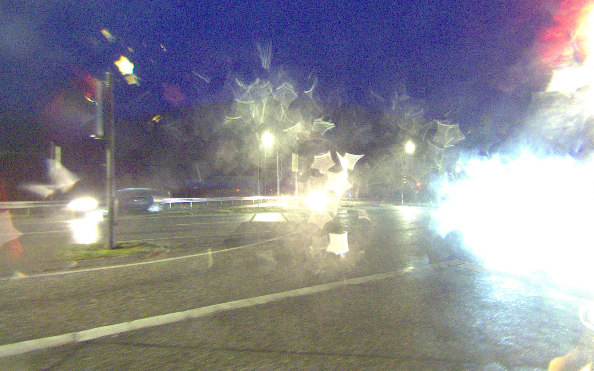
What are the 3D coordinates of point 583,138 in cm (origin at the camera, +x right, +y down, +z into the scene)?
(1510, -249, 1615)

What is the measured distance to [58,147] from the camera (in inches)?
639

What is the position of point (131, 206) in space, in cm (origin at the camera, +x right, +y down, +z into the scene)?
(-865, 94, 1569)

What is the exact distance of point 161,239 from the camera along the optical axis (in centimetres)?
782

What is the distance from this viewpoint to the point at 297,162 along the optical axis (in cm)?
1955

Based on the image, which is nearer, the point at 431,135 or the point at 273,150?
the point at 273,150

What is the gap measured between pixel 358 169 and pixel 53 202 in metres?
20.3

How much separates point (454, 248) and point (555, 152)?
14.5 metres

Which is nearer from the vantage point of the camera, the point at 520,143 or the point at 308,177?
the point at 520,143

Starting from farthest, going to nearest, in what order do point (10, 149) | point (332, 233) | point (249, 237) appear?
point (10, 149)
point (332, 233)
point (249, 237)

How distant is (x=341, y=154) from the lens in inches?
1014

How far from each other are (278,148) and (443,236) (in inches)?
511

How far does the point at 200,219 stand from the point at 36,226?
5161 millimetres

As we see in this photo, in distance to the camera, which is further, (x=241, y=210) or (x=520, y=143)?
(x=520, y=143)

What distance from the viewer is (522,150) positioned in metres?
18.1

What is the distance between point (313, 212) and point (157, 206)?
8920mm

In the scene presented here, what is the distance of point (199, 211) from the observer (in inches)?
610

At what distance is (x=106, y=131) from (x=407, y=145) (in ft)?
108

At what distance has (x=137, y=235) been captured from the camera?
8.16 m

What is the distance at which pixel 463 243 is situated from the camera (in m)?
8.02

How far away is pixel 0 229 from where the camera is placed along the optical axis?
369 inches

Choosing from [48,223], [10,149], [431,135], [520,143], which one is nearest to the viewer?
[48,223]

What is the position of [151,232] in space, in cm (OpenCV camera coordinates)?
(-424, 123, 875)
